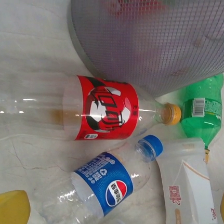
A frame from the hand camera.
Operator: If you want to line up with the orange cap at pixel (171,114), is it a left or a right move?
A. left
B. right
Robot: B. right
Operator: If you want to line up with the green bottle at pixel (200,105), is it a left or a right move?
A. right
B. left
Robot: A. right
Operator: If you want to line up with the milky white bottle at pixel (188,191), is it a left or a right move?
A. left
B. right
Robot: B. right
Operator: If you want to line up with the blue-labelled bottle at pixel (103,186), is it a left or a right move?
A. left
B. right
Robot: A. left
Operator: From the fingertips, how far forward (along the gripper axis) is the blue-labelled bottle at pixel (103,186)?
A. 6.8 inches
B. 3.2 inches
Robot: B. 3.2 inches
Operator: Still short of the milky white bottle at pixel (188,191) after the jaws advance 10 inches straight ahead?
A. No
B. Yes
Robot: A. No
